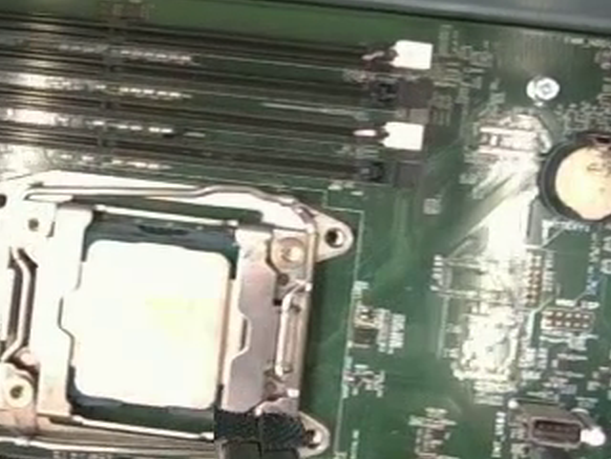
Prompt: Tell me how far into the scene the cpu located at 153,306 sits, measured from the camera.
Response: 0.204m

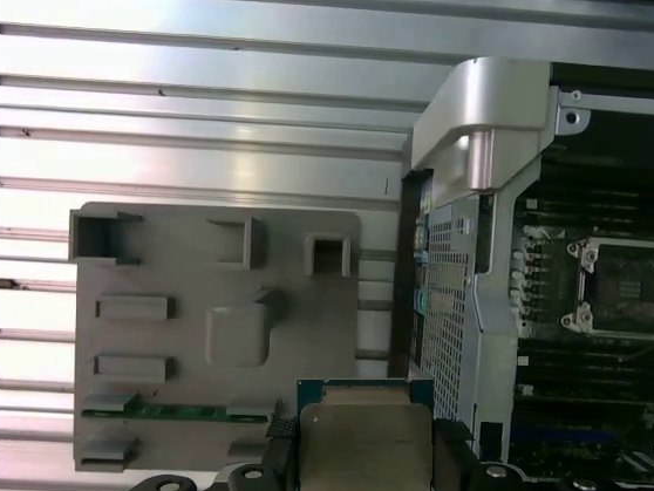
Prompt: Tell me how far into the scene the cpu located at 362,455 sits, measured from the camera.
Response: 0.147m

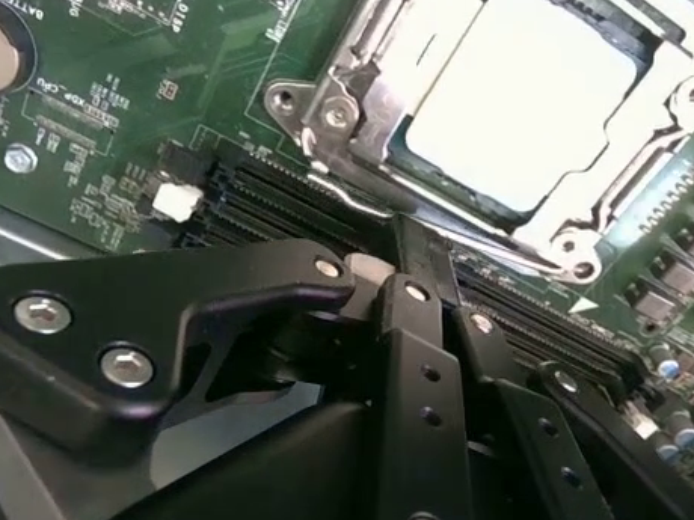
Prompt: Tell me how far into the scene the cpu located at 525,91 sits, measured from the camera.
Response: 0.137m

